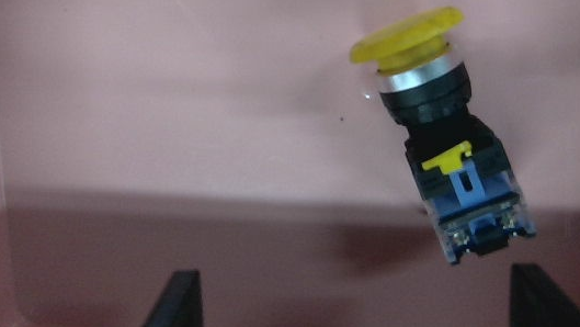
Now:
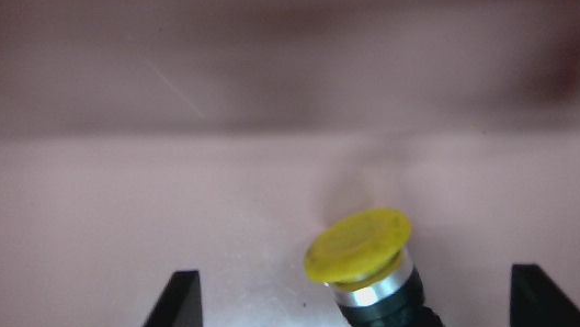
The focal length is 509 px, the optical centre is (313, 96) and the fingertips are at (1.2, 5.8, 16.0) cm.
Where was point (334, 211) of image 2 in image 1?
[378, 19]
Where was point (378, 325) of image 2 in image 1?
[426, 108]
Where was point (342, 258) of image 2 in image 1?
[394, 35]
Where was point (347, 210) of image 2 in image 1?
[391, 19]
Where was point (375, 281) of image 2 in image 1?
[425, 62]
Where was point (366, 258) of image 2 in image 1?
[421, 30]
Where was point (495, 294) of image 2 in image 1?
[544, 109]
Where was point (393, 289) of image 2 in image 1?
[443, 71]
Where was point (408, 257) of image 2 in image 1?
[458, 49]
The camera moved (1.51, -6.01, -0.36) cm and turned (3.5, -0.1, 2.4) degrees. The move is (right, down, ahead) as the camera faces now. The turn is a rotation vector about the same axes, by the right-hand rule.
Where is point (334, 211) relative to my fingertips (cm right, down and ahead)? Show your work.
In image 1: (378, 19)
Lens distortion: small
Without the rotation = (378, 19) rotated by (-3.5, 0.1, -2.4) degrees = (376, 48)
Parallax in y = 48 - 211 = -163 px
Pixels from centre = 48 - 96 = -48 px
Depth = (focal length * move down - pixels from centre * move ahead) / parallax = (509 * (-6.01) - (-48) * (-0.36)) / (-163) = (-3059.09 - 17.28) / (-163) = -3076.37 / (-163) = 18.9 cm
Right of the camera = (x - centre x) * depth / focal length = (334 - 313) * 18.9 / 509 = 0.8 cm
Down from the camera = (y - centre y) * depth / focal length = (211 - 96) * 18.9 / 509 = 4.3 cm
From the fingertips = (right, down, depth) - fingertips = (0.8, 4.3, 18.9) - (1.2, 5.8, 16.0) = (-0.4, -1.5, 2.9) cm
Between the fingers? no
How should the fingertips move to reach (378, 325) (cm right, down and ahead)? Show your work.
In image 1: (426, 108)
Lens distortion: small
Without the rotation = (426, 108) rotated by (-3.5, 0.1, -2.4) degrees = (428, 134)
Parallax in y = 134 - 325 = -191 px
Pixels from centre = 134 - 96 = 38 px
Depth = (focal length * move down - pixels from centre * move ahead) / parallax = (509 * (-6.01) - 38 * (-0.36)) / (-191) = (-3059.09 - (-13.68)) / (-191) = -3045.41 / (-191) = 15.9 cm
Right of the camera = (x - centre x) * depth / focal length = (378 - 313) * 15.9 / 509 = 2.0 cm
Down from the camera = (y - centre y) * depth / focal length = (325 - 96) * 15.9 / 509 = 7.2 cm
From the fingertips = (right, down, depth) - fingertips = (2.0, 7.2, 15.9) - (1.2, 5.8, 16.0) = (0.8, 1.4, -0.1) cm
Between the fingers? maybe
